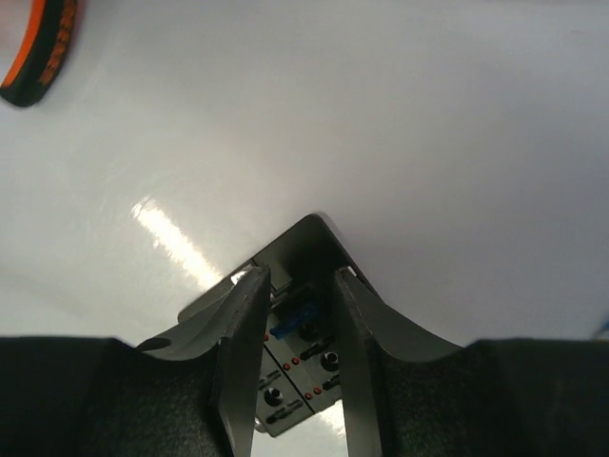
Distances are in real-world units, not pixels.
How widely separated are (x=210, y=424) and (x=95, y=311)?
0.163 metres

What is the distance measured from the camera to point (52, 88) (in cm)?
18.3

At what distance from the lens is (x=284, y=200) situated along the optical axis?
165 millimetres

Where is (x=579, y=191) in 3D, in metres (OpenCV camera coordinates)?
(0.103, -0.015, 0.140)

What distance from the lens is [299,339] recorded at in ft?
0.524

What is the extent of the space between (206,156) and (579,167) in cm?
15.2

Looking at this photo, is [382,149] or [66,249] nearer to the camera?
[382,149]

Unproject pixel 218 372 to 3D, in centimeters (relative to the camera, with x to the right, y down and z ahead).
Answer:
(-1.5, 2.4, 6.2)

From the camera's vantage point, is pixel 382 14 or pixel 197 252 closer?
pixel 382 14

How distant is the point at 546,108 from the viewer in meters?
0.139

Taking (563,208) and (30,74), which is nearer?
(563,208)

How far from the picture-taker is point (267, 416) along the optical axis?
0.549 feet

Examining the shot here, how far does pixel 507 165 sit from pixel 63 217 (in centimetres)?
21.0

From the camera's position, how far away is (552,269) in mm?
145

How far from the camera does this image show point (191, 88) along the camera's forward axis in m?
0.167

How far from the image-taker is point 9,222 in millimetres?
200

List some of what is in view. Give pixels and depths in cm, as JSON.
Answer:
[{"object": "fuse box", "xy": [306, 240], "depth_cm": 15.9}, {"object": "blue fuse", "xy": [293, 327], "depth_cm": 15.9}]

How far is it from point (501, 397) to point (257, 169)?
0.478 ft
